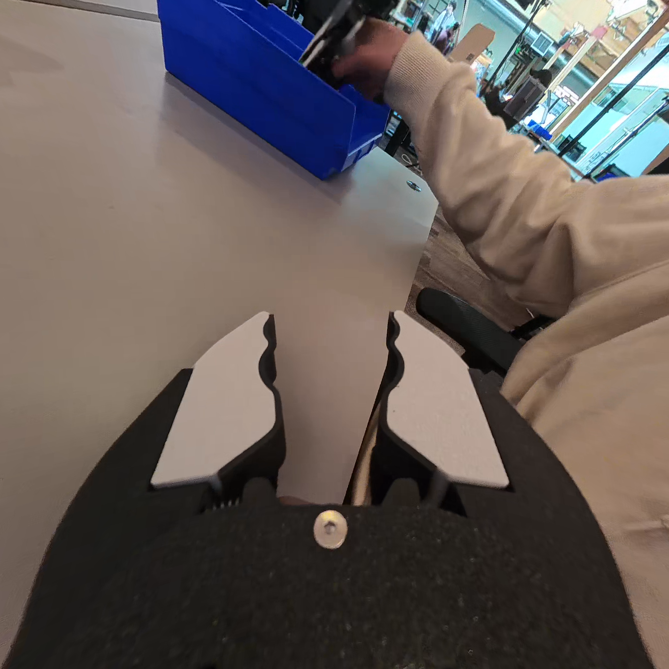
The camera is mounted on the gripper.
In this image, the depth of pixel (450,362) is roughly 3.7 in.
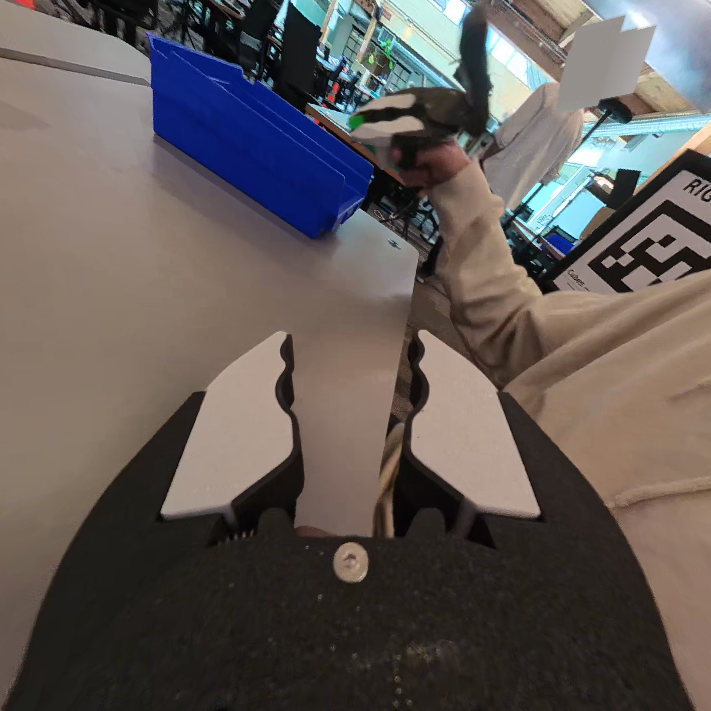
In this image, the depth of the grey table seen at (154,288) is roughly 9.6 in.
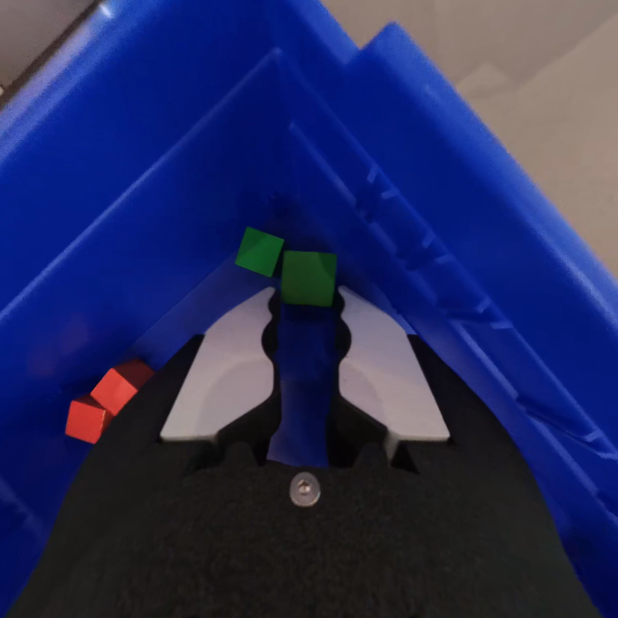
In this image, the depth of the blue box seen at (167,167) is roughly 3.0 in.
